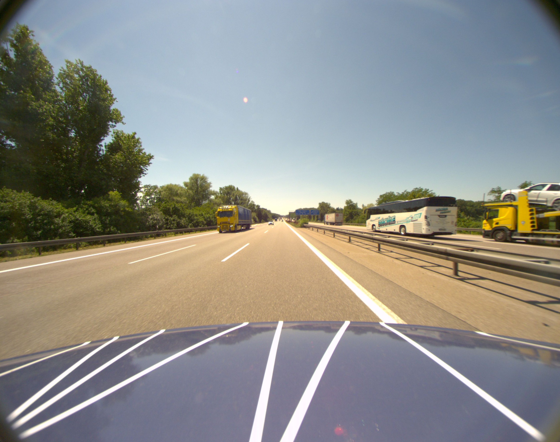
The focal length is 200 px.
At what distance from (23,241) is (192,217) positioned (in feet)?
73.2

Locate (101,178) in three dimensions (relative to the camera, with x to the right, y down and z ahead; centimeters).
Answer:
(-1925, -481, 2108)

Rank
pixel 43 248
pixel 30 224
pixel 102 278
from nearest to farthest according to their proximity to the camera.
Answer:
pixel 102 278
pixel 43 248
pixel 30 224

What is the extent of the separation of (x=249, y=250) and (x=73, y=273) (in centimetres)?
695

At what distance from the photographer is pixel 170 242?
1686 centimetres

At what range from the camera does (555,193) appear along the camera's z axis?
11.6m

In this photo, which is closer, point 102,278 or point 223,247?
point 102,278

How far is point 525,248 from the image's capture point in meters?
11.5

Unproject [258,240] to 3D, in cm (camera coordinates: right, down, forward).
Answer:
(-193, 144, 1679)

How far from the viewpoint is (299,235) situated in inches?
789

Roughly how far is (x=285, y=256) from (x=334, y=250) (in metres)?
2.80

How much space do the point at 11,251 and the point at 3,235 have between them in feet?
10.4

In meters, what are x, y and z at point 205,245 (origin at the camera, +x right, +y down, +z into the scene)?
(-5.41, 1.61, 14.14)

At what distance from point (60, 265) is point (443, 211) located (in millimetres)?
22046

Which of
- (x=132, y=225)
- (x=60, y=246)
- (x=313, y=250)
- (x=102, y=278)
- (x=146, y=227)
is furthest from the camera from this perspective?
(x=146, y=227)

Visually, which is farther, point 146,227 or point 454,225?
point 146,227

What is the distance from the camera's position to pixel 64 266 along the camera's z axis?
326 inches

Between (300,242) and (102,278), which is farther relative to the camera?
(300,242)

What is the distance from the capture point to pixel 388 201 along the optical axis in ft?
176

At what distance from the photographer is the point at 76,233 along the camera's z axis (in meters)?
16.4

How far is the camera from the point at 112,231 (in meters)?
17.5

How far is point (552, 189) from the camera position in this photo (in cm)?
1178

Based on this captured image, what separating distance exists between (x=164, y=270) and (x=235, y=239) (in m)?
10.9
